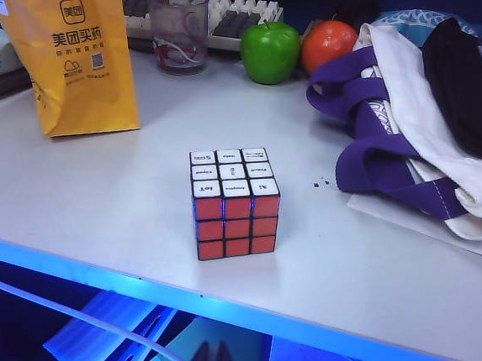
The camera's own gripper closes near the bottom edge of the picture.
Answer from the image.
[request] In end-effector terms, how much left/right and up/down until the tool tip points at the bag located at (69, 42)?
a) 6.0 inches right, 1.0 inches down
b) 6.0 inches left, 1.0 inches down
c) 6.0 inches left, 1.0 inches up
d) 6.0 inches right, 1.0 inches up
[reply] c
[request] Approach-axis distance from fingertips to the bag located at (69, 42), please.
a) 11.4 inches
b) 21.3 inches
c) 39.9 inches
[reply] a
